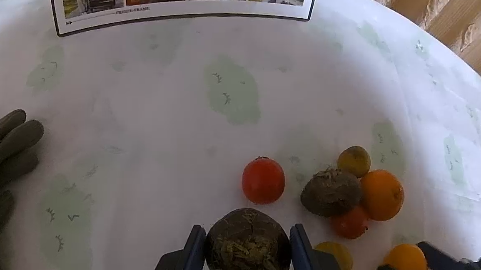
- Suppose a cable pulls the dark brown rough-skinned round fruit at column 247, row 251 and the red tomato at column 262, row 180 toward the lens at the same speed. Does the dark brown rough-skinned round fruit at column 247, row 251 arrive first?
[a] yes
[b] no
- [a]
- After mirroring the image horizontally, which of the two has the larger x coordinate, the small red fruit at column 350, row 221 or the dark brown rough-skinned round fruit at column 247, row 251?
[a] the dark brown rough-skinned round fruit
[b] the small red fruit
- [a]
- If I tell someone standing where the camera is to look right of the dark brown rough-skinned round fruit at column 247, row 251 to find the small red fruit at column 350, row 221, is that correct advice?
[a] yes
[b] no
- [a]
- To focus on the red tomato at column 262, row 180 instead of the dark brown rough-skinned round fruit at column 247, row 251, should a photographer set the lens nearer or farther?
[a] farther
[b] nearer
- [a]
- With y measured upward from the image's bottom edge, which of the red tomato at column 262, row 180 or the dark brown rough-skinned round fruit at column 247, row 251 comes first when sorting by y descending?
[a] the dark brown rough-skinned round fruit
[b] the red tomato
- [b]
